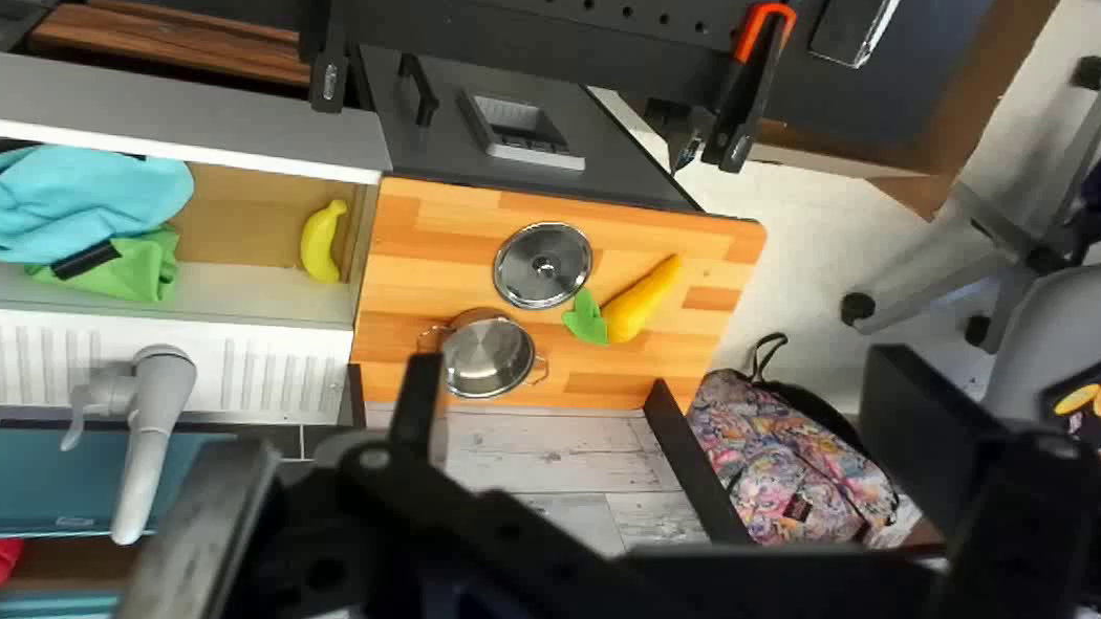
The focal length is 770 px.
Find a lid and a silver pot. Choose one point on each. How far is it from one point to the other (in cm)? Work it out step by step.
Lid: pixel (543, 259), depth ≈ 71.7 cm
Silver pot: pixel (488, 346), depth ≈ 75.3 cm
Offset in the image plane ≈ 9.9 cm
Depth offset = 75.3 - 71.7 = 3.6 cm
Total distance = sqrt(offset in the image plane^2 + depth offset^2) = sqrt(9.9^2 + 3.6^2) = 10.5 cm
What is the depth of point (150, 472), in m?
0.59
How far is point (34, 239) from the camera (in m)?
0.62
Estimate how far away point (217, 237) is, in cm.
73.6
